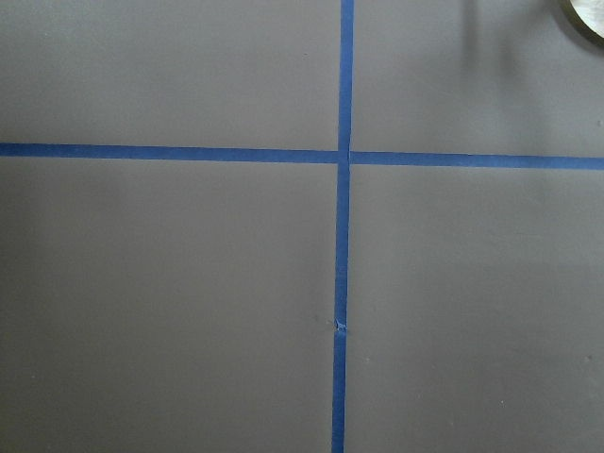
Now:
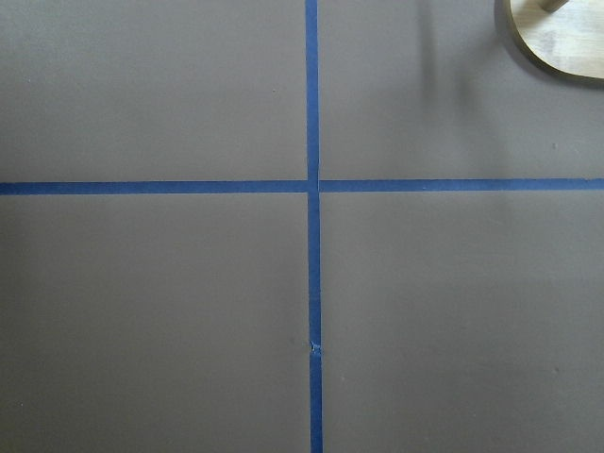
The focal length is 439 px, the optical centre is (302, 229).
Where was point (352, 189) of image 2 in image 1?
[385, 161]
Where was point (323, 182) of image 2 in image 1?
[354, 153]
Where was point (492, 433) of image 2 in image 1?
[519, 421]
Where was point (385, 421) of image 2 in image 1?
[410, 405]
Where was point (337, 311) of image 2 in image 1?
[364, 290]
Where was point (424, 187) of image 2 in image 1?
[460, 162]
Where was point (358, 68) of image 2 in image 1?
[395, 32]
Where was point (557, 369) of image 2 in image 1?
[590, 357]
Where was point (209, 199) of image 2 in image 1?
[233, 168]
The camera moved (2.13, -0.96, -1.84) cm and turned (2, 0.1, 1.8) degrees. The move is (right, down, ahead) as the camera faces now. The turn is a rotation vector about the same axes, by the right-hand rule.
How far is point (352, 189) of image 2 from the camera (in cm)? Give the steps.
Same point in image 1: (385, 161)
Lens distortion: small
Without the rotation = (385, 161) rotated by (-2, -0.1, -1.8) degrees = (382, 174)
Disparity in x = 382 - 352 = 30 px
Pixels from centre = 382 - 302 = 80 px
Depth = (focal length · move right - pixels from centre · move ahead) / disparity = (439 · 2.13 - 80 · (-1.84)) / 30 = (935.07 - (-147.2)) / 30 = 1082.27 / 30 = 36.1 cm
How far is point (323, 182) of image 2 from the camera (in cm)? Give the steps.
Same point in image 1: (354, 153)
Lens distortion: small
Without the rotation = (354, 153) rotated by (-2, -0.1, -1.8) degrees = (351, 167)
Disparity in x = 351 - 323 = 28 px
Pixels from centre = 351 - 302 = 49 px
Depth = (focal length · move right - pixels from centre · move ahead) / disparity = (439 · 2.13 - 49 · (-1.84)) / 28 = (935.07 - (-90.16)) / 28 = 1025.23 / 28 = 36.6 cm
